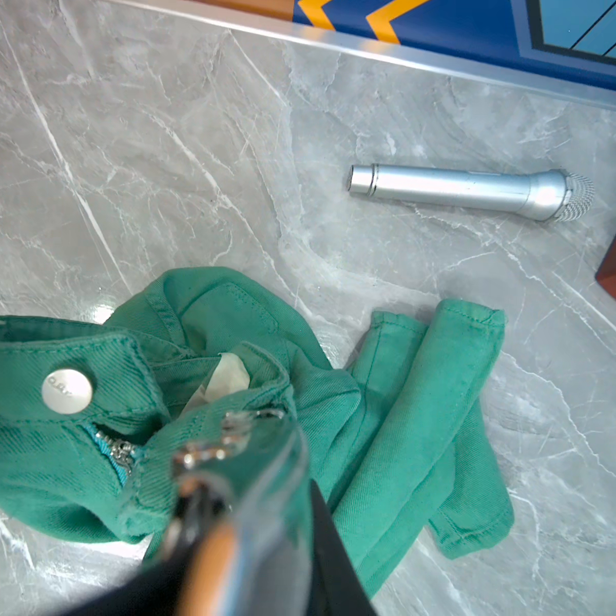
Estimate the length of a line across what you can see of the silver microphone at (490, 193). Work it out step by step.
Real span ≈ 23.3 cm
Endpoints: (347, 189), (593, 197)
Apparent span = √((593 − 347)² + (197 − 189)²) = 246 px
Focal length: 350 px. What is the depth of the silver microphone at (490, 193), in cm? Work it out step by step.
Distance = focal length × real span ÷ apparent span = 350 × 23.3 ÷ 246 = 33.2 cm
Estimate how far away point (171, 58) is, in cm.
39.9
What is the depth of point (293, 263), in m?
0.360
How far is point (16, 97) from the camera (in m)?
0.387
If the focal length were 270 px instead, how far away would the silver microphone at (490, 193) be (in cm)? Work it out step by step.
Distance = focal length × real span ÷ apparent span = 270 × 23.3 ÷ 246 = 25.6 cm
